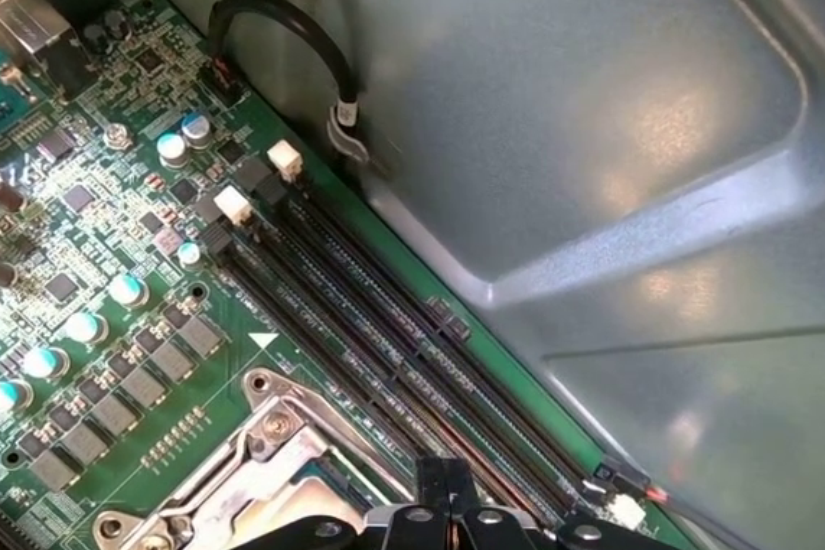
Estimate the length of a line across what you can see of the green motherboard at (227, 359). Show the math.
Real span ≈ 13.3 cm
Edges: (38, 543), (375, 216)
Apparent span = √((375 - 38)² + (543 - 216)²) = 470 px
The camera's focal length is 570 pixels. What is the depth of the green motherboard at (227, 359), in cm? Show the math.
Distance from the camera = focal length · real span / apparent span = 570 · 13.3 / 470 = 16.1 cm
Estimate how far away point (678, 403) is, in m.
0.13
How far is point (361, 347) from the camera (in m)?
0.17
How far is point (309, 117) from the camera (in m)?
0.17
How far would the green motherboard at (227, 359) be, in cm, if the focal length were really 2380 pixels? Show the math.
Distance from the camera = focal length · real span / apparent span = 2380 · 13.3 / 470 = 67.3 cm
